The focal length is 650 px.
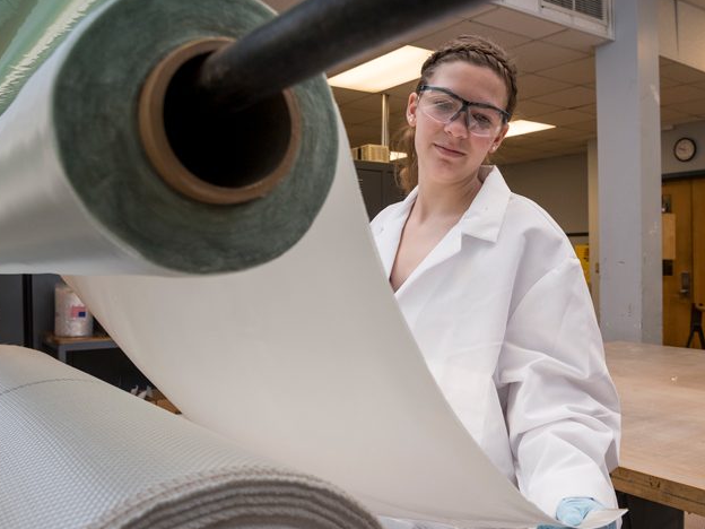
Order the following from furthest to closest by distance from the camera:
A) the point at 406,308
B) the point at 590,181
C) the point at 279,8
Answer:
the point at 590,181 → the point at 279,8 → the point at 406,308

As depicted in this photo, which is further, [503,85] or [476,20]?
[476,20]

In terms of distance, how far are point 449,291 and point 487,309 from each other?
0.32ft

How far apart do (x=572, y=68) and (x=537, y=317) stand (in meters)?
4.71

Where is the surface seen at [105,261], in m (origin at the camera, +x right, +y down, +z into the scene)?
(-0.10, 0.00, 0.26)

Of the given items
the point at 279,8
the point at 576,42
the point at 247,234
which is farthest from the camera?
the point at 576,42

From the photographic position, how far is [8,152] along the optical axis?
0.26 metres

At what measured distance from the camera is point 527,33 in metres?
4.48

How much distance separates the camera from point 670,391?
2080mm

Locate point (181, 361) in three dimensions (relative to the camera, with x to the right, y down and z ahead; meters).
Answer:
(-0.14, 0.08, 0.53)

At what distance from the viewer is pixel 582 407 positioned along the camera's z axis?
3.59 ft

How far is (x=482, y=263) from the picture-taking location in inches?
47.5

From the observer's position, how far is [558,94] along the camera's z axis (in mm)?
6034

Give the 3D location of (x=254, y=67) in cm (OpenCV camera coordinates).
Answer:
(-3, -7, 23)

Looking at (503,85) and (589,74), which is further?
(589,74)

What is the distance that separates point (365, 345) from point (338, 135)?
0.17m

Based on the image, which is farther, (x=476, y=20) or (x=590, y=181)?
(x=590, y=181)

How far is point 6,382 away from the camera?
0.63m

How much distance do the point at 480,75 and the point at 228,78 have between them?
115 centimetres

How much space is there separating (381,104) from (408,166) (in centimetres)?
461

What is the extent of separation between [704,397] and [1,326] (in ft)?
7.92

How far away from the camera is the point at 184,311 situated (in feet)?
1.54

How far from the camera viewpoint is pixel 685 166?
7.22 metres
